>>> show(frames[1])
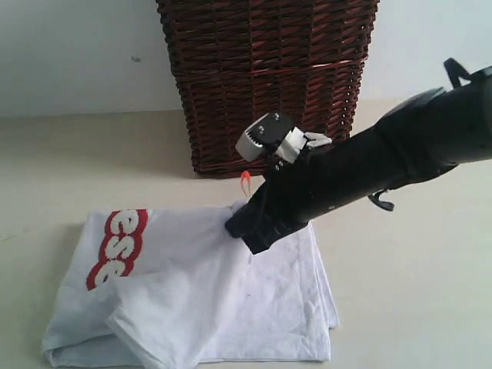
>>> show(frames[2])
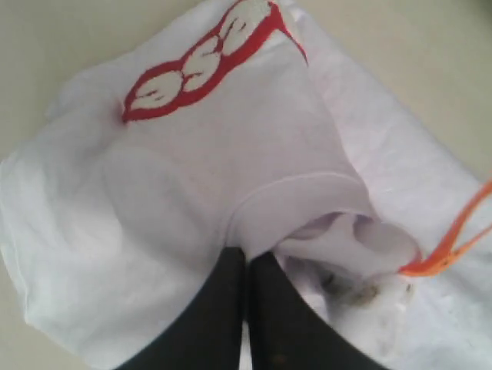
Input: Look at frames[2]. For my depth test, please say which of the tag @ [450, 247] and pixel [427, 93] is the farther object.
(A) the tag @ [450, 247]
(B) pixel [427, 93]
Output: (B)
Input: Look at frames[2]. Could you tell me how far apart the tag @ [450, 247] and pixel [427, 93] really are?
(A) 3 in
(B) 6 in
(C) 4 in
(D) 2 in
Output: (C)
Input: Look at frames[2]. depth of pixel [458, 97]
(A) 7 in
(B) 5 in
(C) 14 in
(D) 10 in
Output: (D)
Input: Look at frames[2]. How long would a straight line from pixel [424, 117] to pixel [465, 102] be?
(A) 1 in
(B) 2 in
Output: (A)
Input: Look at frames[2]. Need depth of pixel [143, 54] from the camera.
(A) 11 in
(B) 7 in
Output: (A)
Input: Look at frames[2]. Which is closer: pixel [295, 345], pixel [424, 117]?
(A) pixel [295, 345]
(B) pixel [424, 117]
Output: (A)
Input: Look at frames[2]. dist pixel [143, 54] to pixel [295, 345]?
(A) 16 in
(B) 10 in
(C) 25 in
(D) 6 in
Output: (B)
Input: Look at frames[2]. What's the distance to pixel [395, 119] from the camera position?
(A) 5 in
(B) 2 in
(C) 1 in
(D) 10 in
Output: (D)
